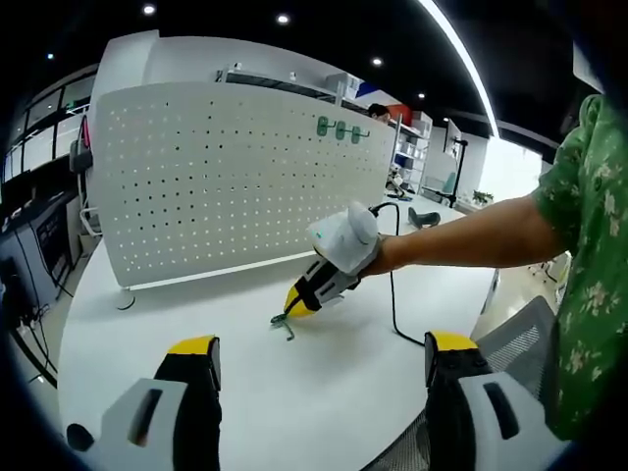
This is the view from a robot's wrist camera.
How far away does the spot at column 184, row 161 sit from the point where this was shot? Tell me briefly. 27.0 centimetres.
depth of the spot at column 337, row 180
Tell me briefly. Around 47.9 centimetres.
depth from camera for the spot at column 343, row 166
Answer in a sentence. That's 47.3 centimetres.
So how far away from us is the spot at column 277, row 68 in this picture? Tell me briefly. 214.3 centimetres from the camera.
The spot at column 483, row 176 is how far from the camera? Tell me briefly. Roughly 410.5 centimetres.
